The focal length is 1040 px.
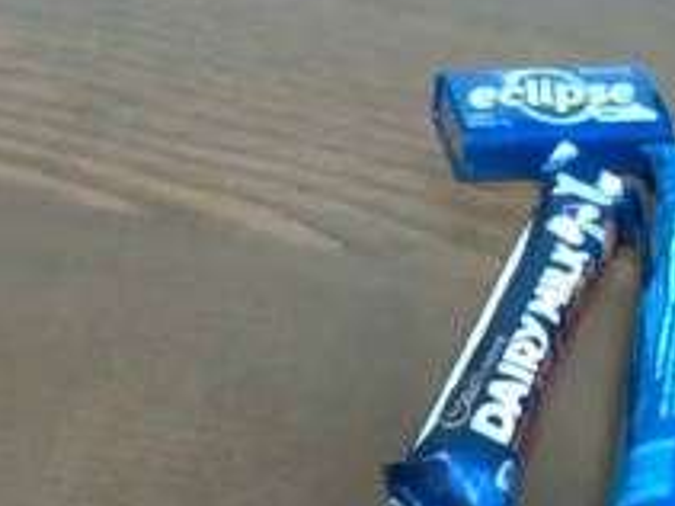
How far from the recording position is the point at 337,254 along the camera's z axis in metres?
0.32

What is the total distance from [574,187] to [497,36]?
124 mm

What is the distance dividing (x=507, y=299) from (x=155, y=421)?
9.6cm

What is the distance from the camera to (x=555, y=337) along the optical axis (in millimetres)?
267

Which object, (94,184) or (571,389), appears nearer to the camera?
(571,389)

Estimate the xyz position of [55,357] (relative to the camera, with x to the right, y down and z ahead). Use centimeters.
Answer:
(-7.2, 2.7, 28.7)

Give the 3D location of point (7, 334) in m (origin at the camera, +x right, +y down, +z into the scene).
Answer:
(-0.085, 0.022, 0.292)

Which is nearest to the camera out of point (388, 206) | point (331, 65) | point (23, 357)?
point (23, 357)

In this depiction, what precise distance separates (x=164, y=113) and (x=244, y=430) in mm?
132

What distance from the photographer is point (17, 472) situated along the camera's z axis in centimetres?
26.3

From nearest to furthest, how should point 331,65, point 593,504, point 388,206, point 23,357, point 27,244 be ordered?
point 593,504 → point 23,357 → point 27,244 → point 388,206 → point 331,65

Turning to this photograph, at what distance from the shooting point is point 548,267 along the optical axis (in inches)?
11.16

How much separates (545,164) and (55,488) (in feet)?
0.57

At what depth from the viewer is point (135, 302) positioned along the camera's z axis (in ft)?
0.99

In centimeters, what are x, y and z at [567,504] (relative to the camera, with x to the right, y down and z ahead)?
(6.0, 6.5, 26.4)

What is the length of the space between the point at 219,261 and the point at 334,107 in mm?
86

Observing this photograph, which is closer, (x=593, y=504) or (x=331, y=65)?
(x=593, y=504)

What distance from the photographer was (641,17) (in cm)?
43.9

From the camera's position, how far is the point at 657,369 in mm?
253

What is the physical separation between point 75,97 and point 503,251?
0.15 meters

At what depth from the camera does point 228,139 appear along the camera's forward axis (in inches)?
14.02

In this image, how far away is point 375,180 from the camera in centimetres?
34.8

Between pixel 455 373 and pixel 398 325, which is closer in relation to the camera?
pixel 455 373
